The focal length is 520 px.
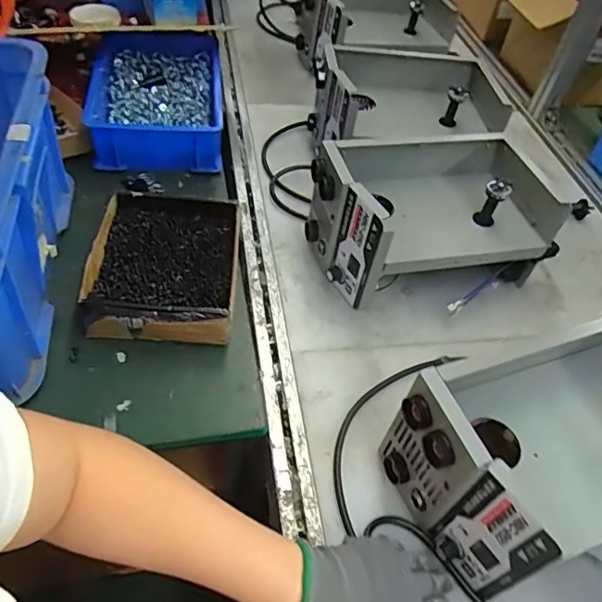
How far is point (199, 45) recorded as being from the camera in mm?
912

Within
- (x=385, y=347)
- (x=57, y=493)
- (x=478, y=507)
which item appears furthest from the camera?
(x=385, y=347)

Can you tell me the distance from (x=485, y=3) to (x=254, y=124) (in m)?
0.71

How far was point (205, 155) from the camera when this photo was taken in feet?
2.66

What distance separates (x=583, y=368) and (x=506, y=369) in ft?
0.29

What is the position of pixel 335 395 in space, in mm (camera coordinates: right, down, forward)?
(40, 110, 605)

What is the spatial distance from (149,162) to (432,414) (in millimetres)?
576

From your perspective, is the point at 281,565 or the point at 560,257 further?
the point at 560,257

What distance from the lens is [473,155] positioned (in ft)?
2.43

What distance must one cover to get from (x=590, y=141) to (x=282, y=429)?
0.89 metres

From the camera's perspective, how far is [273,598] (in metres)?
0.39

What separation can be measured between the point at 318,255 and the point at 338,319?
105 millimetres

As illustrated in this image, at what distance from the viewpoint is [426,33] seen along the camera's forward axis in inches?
41.96

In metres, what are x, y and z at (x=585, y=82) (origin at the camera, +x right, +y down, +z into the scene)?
(0.587, -0.450, 1.073)

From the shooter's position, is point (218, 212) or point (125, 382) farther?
point (218, 212)

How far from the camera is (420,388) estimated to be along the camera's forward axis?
463 mm

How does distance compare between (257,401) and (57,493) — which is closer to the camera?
(57,493)

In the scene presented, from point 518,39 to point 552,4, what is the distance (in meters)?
0.09

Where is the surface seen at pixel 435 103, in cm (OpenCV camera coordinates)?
(24.5, -36.0, 94.7)

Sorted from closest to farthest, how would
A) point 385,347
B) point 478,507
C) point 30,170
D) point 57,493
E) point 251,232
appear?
point 57,493 < point 478,507 < point 30,170 < point 385,347 < point 251,232

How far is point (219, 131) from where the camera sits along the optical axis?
789 millimetres

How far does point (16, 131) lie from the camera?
503 millimetres

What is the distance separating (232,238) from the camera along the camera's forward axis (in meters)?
0.69
